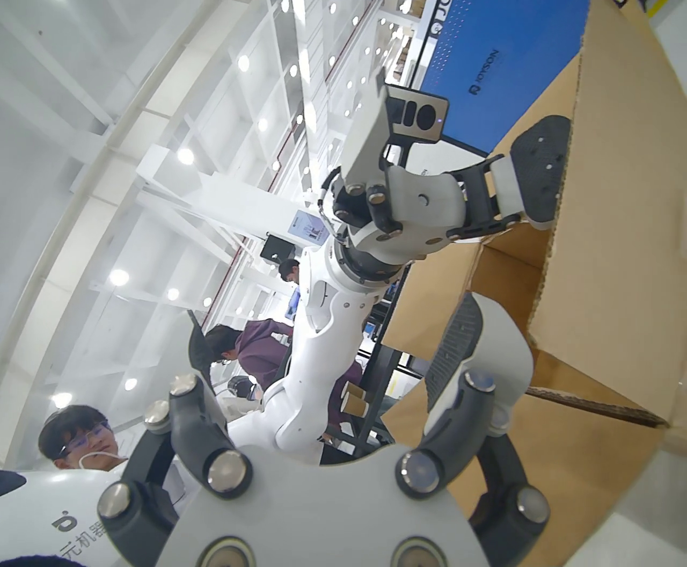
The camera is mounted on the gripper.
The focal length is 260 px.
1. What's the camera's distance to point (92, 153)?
270.8cm
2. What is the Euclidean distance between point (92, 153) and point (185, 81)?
131.8cm
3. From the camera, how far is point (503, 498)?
6.7cm
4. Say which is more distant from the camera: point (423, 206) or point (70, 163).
point (70, 163)
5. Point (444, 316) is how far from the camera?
42.5cm
